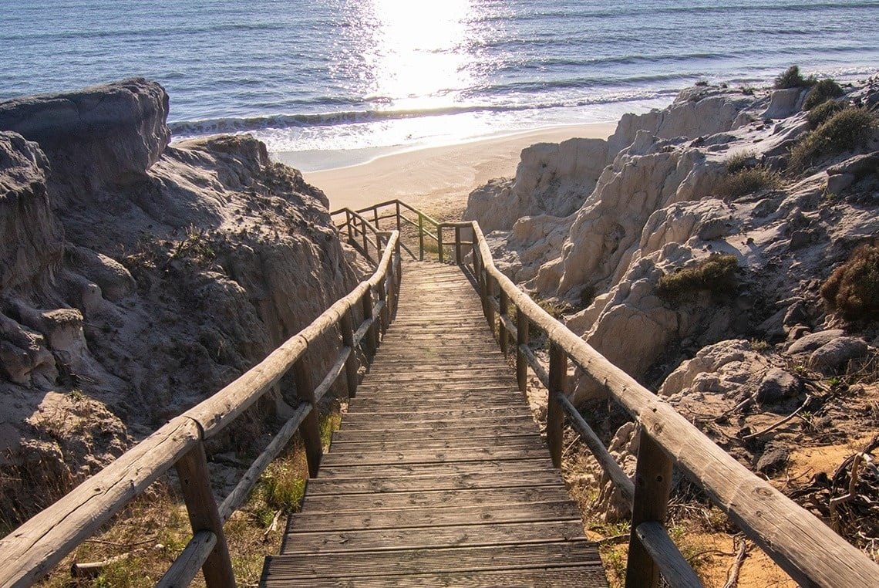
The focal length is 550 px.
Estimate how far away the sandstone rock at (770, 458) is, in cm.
409.8
